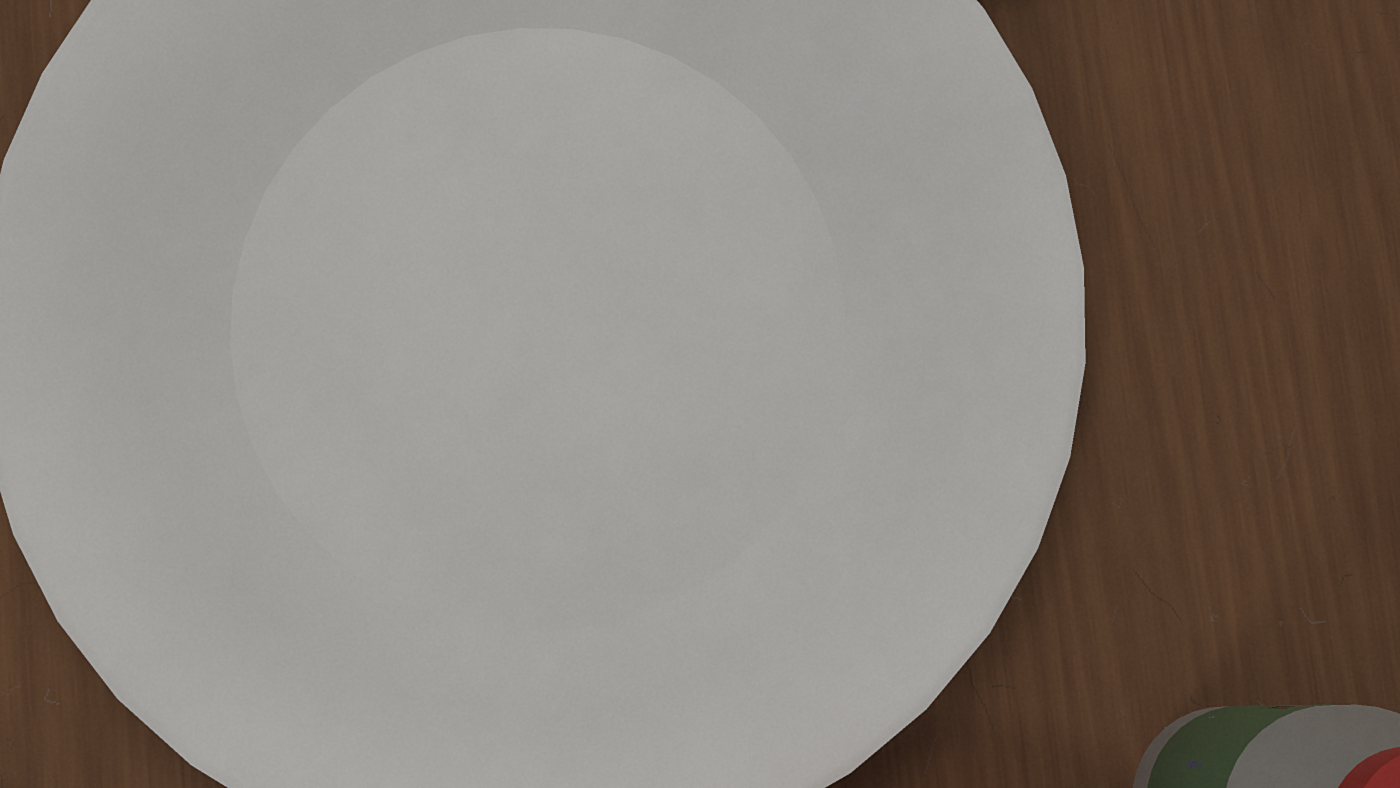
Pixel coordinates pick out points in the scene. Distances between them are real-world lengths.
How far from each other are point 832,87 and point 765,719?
15.1 cm

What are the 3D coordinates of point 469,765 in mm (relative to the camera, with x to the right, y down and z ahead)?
(-52, 84, 467)

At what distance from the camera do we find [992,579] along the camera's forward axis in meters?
0.468

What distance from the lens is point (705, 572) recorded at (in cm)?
48.6

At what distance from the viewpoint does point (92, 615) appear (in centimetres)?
46.5

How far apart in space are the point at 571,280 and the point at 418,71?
64 mm

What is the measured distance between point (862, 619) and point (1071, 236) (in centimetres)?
10.1

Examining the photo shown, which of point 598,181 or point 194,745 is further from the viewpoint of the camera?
point 598,181

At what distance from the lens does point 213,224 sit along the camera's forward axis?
1.623 feet

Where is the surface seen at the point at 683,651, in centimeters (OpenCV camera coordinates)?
(-0.4, 5.9, 47.9)

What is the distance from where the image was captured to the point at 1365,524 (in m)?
0.494

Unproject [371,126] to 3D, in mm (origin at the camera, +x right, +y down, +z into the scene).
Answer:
(-79, -65, 501)

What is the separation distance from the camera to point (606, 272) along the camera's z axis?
0.496 meters

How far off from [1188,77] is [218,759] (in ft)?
0.922

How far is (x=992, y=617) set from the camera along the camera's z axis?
466 mm

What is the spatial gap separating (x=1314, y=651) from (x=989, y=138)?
14.3 centimetres

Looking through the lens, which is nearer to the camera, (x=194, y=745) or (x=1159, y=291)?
(x=194, y=745)

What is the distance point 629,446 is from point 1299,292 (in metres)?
0.166

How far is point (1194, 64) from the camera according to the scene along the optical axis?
510mm

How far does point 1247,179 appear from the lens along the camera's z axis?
0.506 m
